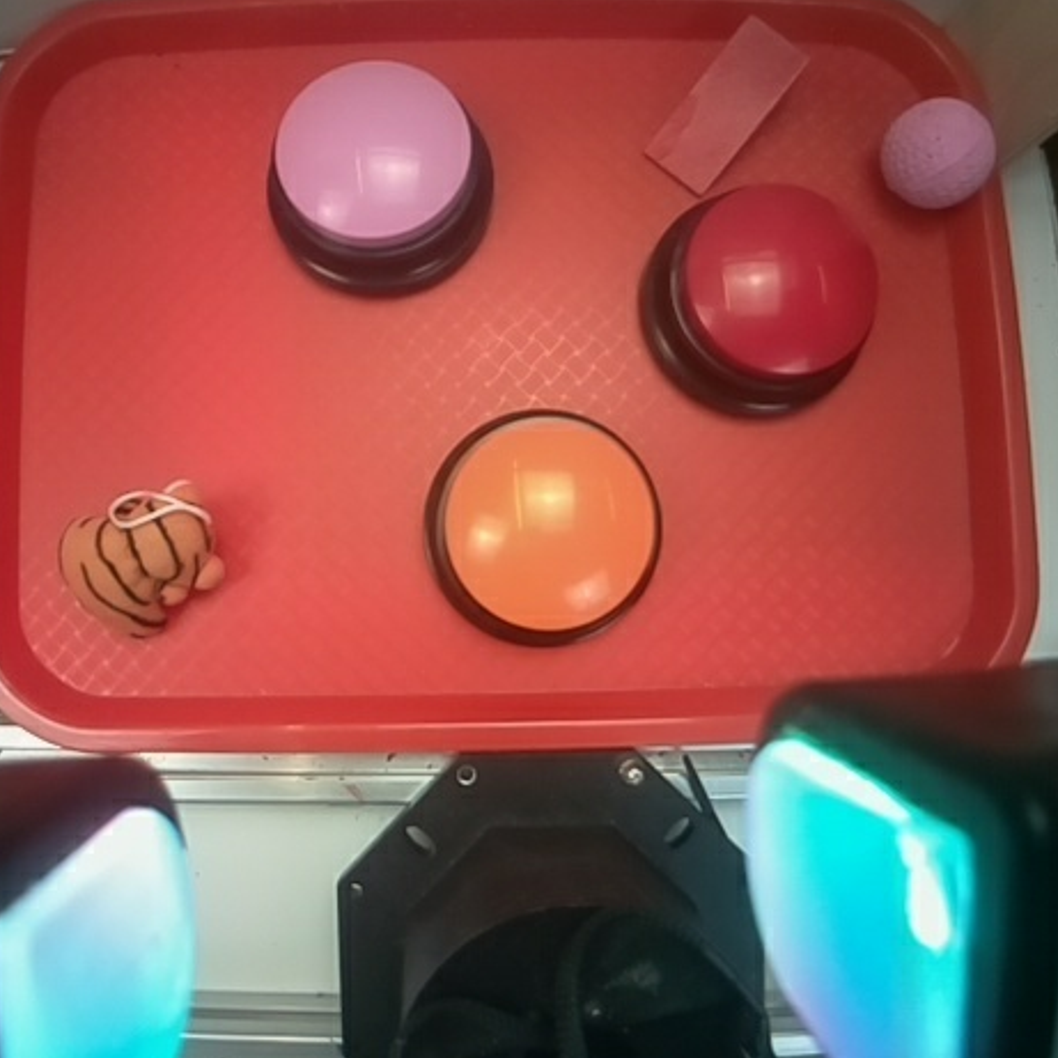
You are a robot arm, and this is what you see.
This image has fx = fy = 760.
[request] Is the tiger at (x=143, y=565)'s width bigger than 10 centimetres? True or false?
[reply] false
